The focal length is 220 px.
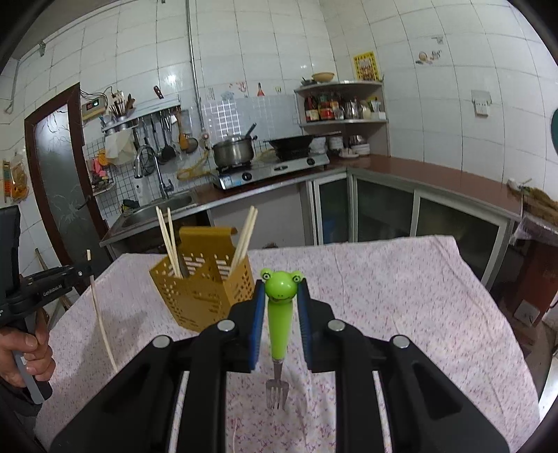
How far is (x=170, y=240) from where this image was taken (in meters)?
0.344

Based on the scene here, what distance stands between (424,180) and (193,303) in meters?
1.121

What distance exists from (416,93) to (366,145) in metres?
0.680

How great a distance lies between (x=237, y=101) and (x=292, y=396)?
1.732 m

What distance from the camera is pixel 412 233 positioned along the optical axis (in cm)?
101.7

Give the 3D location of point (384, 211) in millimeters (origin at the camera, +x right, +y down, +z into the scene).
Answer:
(656, -110, 1225)

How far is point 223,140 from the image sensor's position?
114.7 centimetres

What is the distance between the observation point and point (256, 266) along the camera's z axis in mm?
494

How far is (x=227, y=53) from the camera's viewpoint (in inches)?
48.29

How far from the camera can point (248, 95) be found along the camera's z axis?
143.7 centimetres

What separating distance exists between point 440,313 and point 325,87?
1.752 metres

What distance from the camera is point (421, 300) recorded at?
311 mm

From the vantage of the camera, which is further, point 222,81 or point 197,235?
point 222,81

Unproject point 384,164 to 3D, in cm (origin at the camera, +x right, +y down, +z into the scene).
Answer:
(71.1, -43.7, 128.9)

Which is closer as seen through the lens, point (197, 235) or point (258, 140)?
point (197, 235)

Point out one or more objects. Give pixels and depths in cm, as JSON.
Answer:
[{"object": "frog-handled fork", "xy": [279, 313], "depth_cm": 11.9}, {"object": "yellow holder", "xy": [206, 296], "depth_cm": 26.9}]

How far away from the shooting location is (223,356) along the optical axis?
0.216 feet
